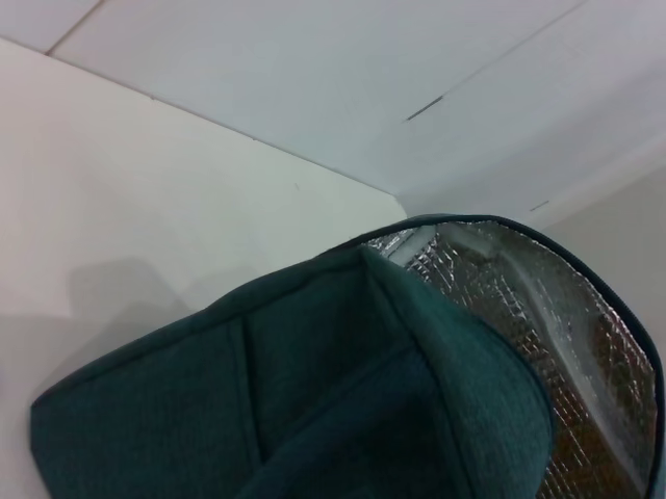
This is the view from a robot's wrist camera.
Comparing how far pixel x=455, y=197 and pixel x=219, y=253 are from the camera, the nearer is pixel x=219, y=253.
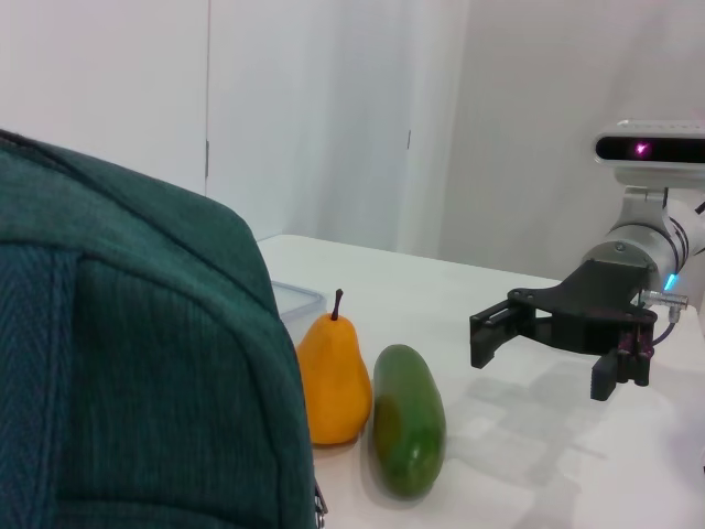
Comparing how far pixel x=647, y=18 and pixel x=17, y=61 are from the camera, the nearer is pixel x=17, y=61.
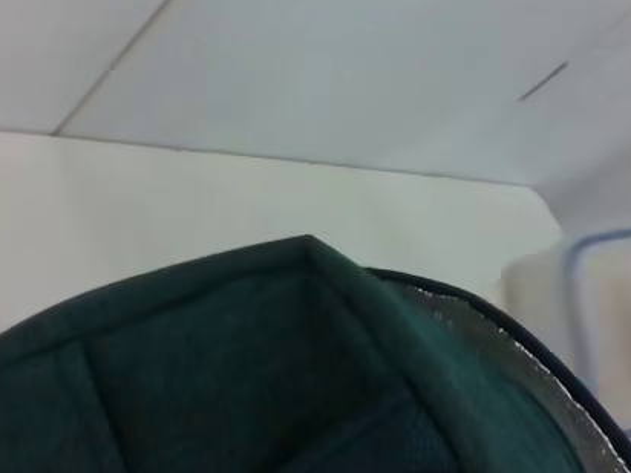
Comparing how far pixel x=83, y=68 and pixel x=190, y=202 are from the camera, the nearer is pixel x=83, y=68.
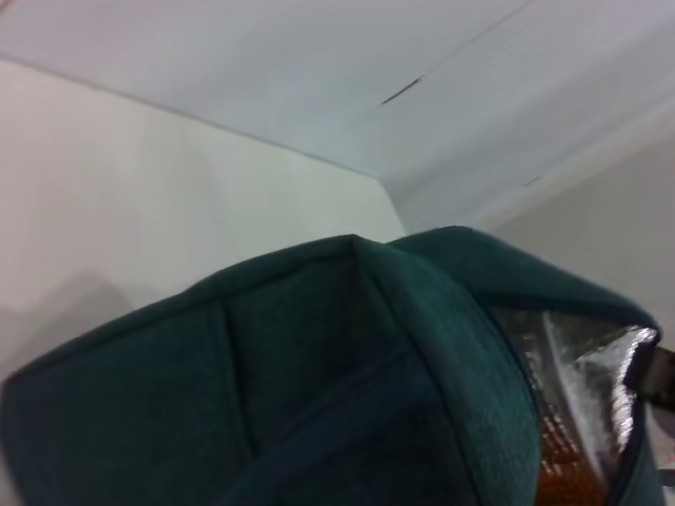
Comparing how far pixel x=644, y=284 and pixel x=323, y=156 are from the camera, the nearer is pixel x=323, y=156.
